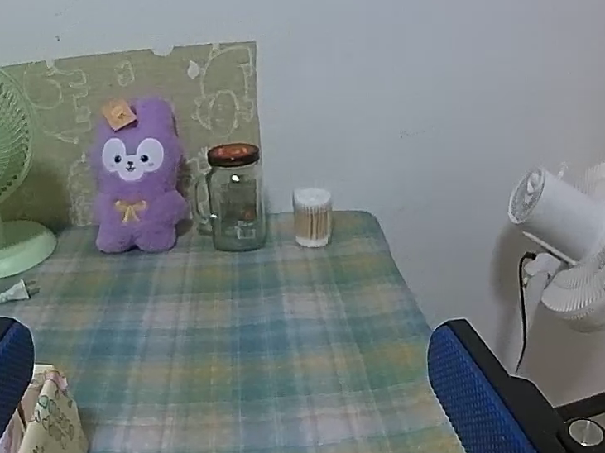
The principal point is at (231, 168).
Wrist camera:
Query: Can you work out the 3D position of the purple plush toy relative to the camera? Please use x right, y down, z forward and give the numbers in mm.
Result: [-127, 26, 715]
